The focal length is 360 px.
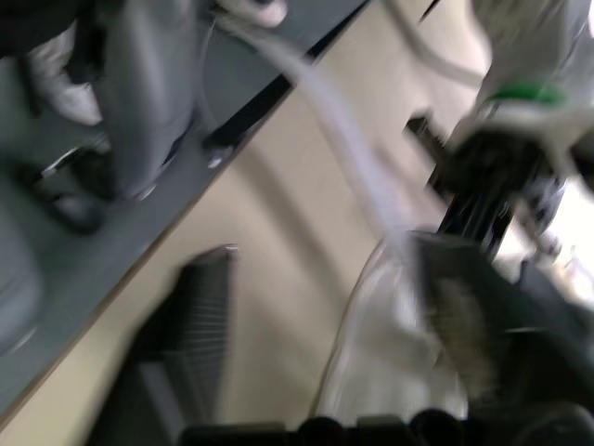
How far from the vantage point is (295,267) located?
0.167 metres

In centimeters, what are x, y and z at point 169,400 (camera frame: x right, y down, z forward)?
(-2.3, 3.1, 6.4)

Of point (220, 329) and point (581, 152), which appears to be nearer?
point (220, 329)

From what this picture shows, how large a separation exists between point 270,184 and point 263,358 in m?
0.076

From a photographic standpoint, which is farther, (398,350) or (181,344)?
(398,350)

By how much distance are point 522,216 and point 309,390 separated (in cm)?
13.3

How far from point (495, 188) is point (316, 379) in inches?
4.85

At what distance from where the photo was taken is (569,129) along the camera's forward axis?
157mm

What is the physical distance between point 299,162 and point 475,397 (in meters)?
0.131

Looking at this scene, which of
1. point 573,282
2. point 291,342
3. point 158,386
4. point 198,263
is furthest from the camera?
point 573,282

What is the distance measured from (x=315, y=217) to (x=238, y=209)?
1.73 inches

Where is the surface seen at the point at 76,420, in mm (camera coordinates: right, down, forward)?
(-62, 55, 101)

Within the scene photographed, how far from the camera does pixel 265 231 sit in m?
0.160

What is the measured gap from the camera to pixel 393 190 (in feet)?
0.746

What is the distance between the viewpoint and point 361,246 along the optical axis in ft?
0.650

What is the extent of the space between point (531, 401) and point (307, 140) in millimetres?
148

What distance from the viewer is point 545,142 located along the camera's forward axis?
162mm

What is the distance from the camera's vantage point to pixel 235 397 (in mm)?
134

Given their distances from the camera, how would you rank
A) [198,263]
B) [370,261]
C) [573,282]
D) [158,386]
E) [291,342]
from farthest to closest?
[573,282] → [370,261] → [291,342] → [198,263] → [158,386]

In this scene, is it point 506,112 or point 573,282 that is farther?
point 573,282

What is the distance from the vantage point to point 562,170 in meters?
0.162

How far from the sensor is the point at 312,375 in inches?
6.28

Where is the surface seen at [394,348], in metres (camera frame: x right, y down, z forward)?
(0.053, 0.066, 0.192)
